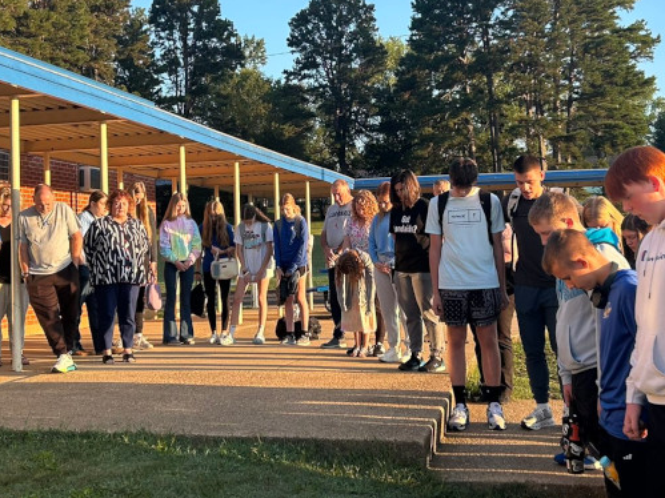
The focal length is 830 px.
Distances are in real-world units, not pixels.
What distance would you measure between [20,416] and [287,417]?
1.88m

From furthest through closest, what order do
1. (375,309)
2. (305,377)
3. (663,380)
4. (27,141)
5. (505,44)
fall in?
(505,44)
(27,141)
(375,309)
(305,377)
(663,380)

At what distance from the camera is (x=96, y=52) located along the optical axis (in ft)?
170

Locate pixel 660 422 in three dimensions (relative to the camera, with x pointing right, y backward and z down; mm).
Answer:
(1182, -2976, 627)

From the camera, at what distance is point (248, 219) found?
9777 mm

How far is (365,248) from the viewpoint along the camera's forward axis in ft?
29.0

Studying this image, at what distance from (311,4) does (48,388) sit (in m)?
54.5

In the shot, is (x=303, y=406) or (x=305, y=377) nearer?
(x=303, y=406)

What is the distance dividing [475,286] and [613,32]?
46225 mm

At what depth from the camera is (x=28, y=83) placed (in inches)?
297

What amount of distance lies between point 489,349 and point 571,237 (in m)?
2.41

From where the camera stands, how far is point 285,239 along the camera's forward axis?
947 cm

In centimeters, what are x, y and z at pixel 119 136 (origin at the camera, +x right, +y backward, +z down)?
(-295, -1158, -155)

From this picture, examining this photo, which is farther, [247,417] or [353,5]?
[353,5]

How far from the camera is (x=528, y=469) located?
4.82 m

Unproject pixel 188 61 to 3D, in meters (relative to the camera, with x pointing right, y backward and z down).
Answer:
(-9.66, -56.33, -12.56)

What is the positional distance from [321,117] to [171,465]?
50975mm

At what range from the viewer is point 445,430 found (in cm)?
579

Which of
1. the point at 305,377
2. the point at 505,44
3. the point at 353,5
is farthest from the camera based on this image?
the point at 353,5

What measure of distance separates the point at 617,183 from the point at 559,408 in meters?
3.41

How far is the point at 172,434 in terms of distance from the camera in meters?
5.28

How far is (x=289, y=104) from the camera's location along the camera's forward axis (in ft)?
173

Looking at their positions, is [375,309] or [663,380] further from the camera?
[375,309]
